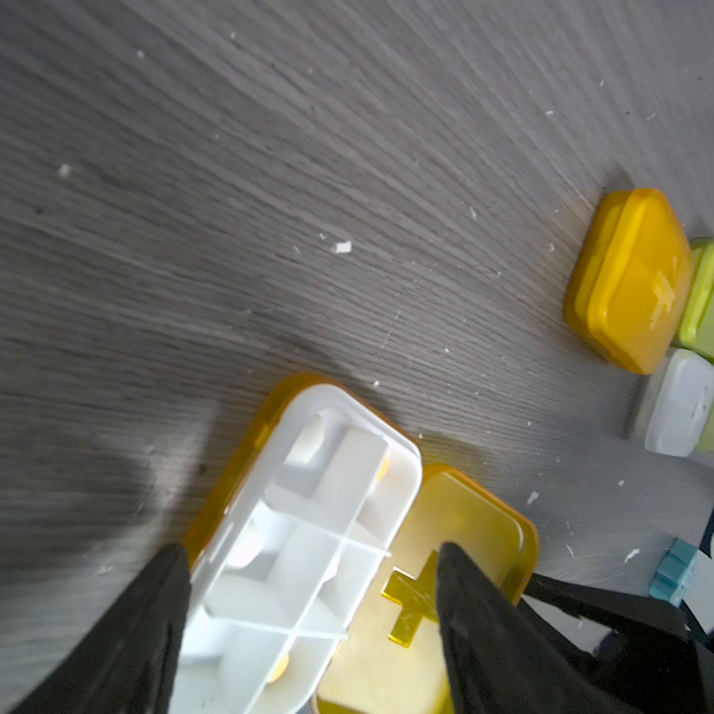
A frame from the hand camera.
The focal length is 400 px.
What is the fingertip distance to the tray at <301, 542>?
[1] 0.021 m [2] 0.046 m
1
